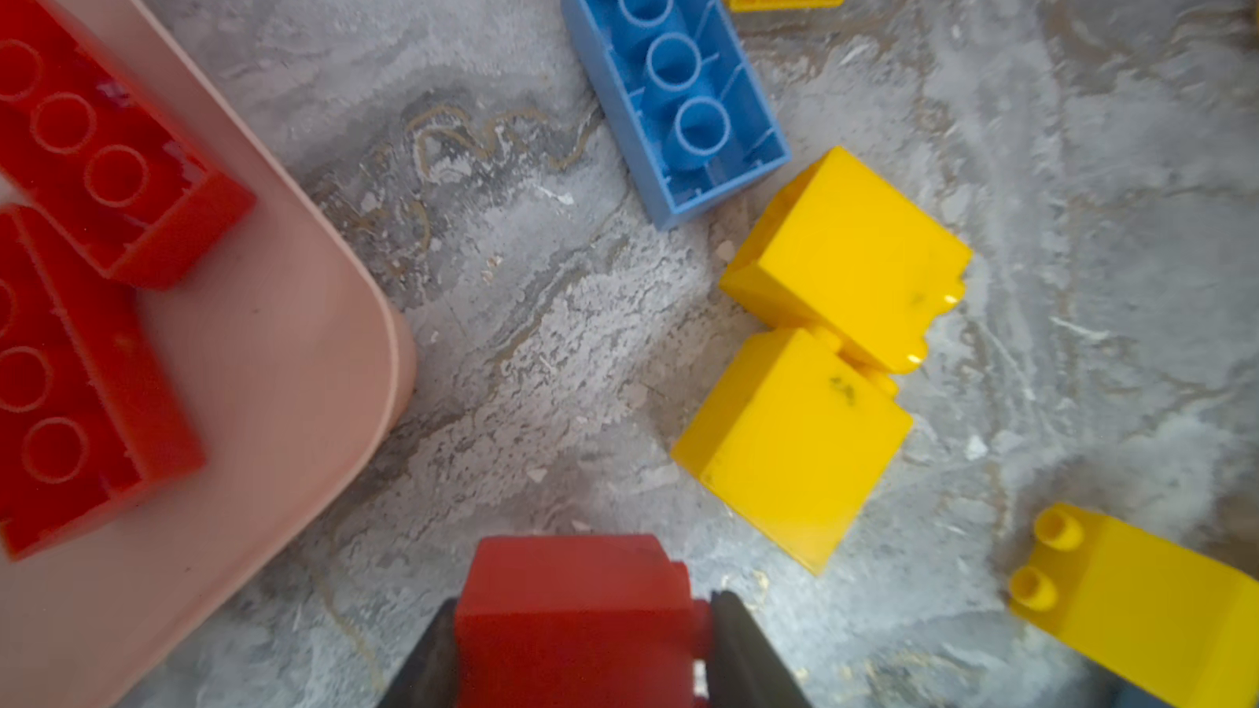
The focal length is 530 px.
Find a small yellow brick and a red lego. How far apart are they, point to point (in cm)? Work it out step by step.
Small yellow brick: pixel (1165, 614), depth ≈ 12.1 cm
Red lego: pixel (22, 336), depth ≈ 11.4 cm
Difference in the image plane ≈ 26.2 cm
Depth difference = 12.1 - 11.4 = 0.7 cm
Distance = sqrt(difference in the image plane^2 + depth difference^2) = sqrt(26.2^2 + 0.7^2) = 26.2 cm
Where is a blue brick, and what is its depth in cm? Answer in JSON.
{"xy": [693, 123], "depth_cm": 13.2}
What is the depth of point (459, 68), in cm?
14.6
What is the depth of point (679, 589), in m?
0.091
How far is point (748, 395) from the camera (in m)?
0.117
